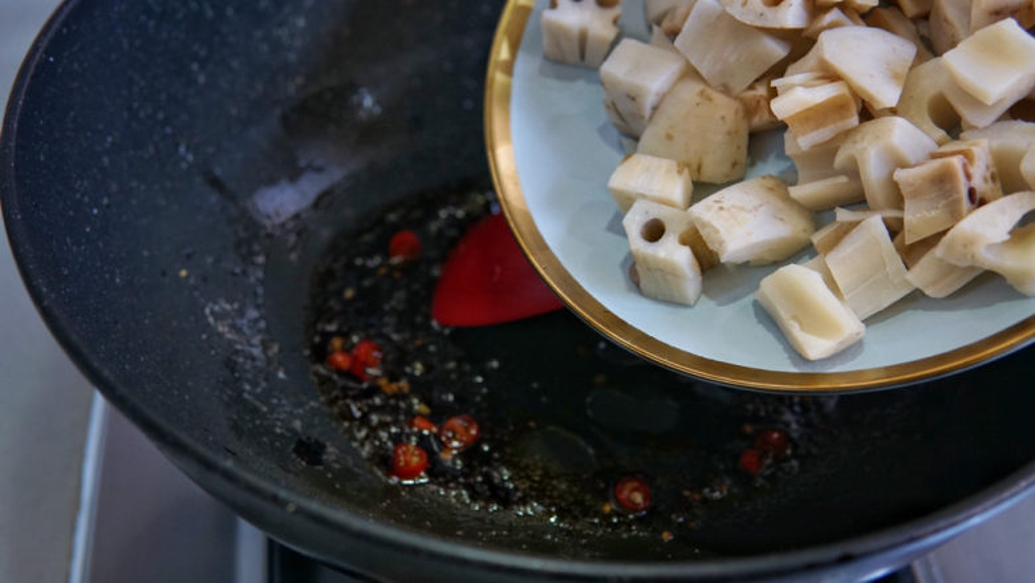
Prompt: Give me the depth of the red silicone spatula at (488, 280). (in m) Round it. Answer in JSON.
Response: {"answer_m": 0.65}

Prompt: What distance is the surface at (185, 137) from the camera at in m? Round it. Answer in JSON.
Response: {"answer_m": 0.66}

Prompt: Along the viewing direction, how far away is the surface at (339, 469) in m? Round it. Answer in JSON.
Response: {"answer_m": 0.59}

Prompt: Find the distance between the surface at (697, 319) and the camera. (in m) Round it. Answer in JSON.
Response: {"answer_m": 0.56}

Prompt: From where this photo was taken, how far away is the surface at (565, 199) in m? Round it. Answer in JSON.
Response: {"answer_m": 0.60}

